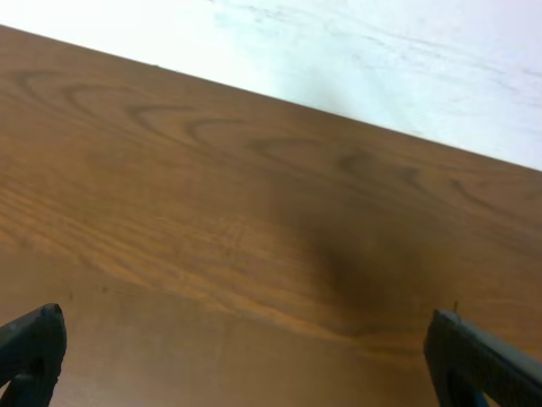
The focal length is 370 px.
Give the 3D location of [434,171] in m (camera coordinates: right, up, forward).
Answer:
(0.246, 0.049, 0.573)

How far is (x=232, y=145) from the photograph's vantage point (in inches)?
21.42

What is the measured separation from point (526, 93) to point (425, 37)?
0.157 metres

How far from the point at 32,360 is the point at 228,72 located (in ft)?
1.828

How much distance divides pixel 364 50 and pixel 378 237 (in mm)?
252

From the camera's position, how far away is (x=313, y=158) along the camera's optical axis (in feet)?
1.813

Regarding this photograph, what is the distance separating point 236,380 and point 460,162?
46.1cm

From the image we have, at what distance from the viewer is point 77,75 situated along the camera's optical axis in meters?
0.569

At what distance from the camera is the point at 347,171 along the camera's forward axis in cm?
55.1

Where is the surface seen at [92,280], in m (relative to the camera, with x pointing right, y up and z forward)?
(-0.213, -0.092, 0.420)

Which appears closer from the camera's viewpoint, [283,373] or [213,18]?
[283,373]

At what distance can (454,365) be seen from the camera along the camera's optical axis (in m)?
0.086

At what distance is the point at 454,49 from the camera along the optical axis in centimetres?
46.8

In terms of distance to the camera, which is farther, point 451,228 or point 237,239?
point 451,228

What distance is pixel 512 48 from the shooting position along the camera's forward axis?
453 millimetres

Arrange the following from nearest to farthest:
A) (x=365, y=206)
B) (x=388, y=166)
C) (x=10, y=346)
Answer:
(x=10, y=346) < (x=365, y=206) < (x=388, y=166)

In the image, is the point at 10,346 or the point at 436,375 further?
the point at 436,375

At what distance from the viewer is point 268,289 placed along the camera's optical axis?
447 mm

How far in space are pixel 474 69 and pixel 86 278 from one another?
21.68 inches

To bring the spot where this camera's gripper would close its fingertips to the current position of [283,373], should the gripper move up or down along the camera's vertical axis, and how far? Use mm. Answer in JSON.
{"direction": "down", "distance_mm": 153}

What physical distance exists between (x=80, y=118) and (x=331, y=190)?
38.7 centimetres

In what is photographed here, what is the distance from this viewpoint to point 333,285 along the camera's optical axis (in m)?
0.463

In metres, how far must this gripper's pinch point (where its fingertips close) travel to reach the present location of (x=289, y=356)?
0.349

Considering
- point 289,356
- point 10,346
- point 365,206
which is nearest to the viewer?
point 10,346

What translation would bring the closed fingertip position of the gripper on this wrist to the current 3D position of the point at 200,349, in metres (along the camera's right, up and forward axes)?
(-0.072, -0.128, 0.308)

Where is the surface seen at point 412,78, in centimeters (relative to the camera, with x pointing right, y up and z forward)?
(19.4, 17.1, 51.5)

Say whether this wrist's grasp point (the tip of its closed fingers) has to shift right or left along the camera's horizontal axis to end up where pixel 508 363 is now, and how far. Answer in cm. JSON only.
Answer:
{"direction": "right", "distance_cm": 5.1}
